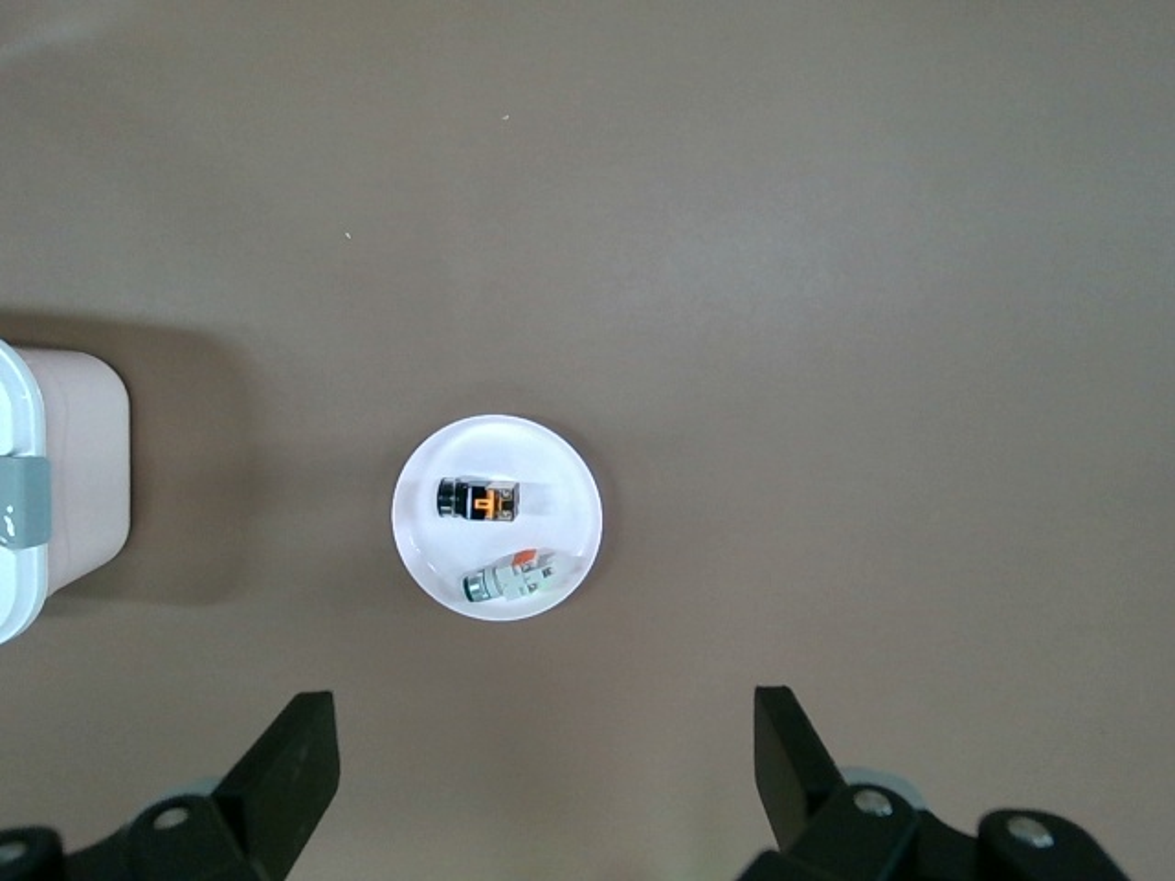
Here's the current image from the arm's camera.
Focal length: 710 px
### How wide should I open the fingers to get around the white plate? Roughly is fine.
Best guess: 184 millimetres.

